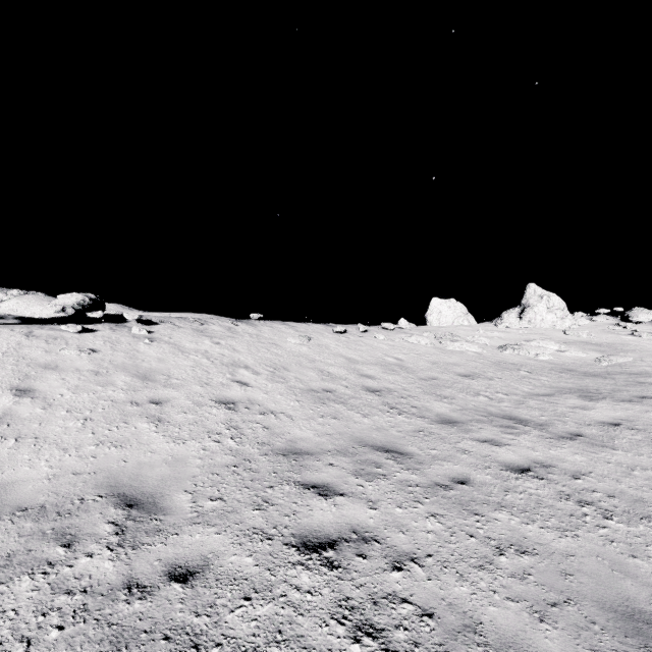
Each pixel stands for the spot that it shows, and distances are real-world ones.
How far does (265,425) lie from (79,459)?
9.76 feet

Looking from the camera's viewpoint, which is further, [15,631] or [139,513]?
[139,513]

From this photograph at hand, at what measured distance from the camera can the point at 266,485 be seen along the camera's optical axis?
465 centimetres

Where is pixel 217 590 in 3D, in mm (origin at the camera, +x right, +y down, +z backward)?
(-992, 2417, -2980)

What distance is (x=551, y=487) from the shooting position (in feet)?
17.2

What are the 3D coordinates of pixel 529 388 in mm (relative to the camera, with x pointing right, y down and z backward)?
(6707, 2068, -10758)

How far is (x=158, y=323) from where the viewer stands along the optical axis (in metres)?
12.6

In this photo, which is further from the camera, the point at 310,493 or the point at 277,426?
the point at 277,426

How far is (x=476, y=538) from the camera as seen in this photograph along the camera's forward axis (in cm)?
395

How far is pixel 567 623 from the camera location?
2.92 meters

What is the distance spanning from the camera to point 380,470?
212 inches

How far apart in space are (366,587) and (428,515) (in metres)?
1.48

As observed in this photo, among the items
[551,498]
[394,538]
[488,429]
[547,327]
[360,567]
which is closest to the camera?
[360,567]

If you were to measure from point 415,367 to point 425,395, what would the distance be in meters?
2.52

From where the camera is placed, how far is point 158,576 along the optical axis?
3070 millimetres

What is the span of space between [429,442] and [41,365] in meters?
8.57

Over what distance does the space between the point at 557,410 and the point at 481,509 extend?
6.03 metres

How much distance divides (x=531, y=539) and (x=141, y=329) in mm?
11043

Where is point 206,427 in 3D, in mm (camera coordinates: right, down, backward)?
(-2249, 1904, -6125)

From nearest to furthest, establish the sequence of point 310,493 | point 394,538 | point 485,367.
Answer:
1. point 394,538
2. point 310,493
3. point 485,367

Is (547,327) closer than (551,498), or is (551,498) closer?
(551,498)

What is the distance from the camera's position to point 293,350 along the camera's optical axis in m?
11.9

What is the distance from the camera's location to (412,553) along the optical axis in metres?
3.62
